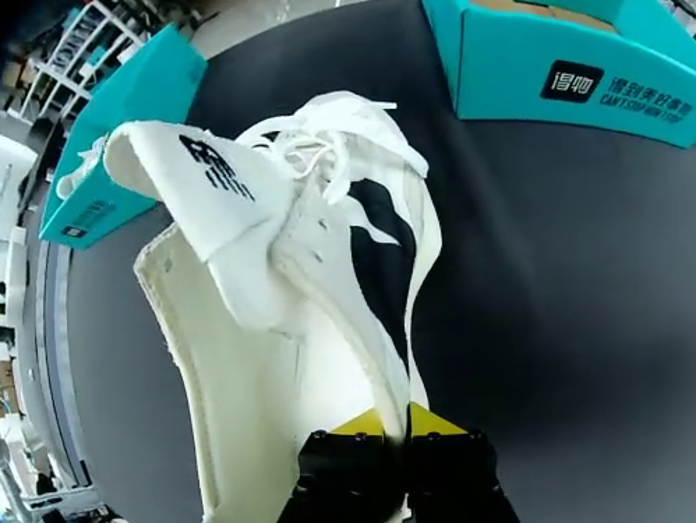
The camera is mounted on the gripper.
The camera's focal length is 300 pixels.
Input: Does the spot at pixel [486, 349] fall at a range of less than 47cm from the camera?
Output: Yes.
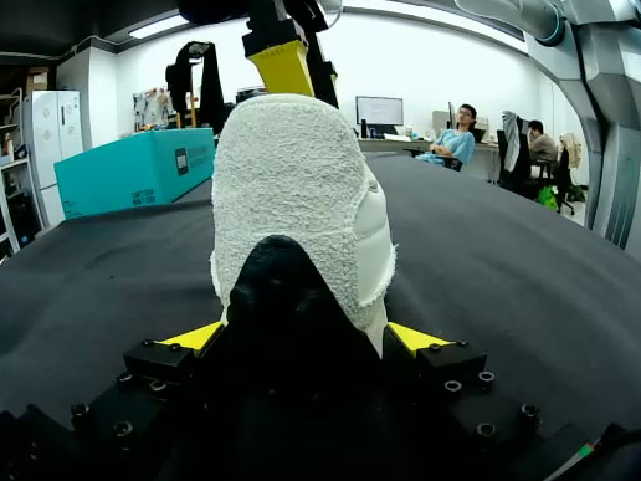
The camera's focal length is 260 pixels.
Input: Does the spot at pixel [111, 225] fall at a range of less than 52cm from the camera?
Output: Yes.
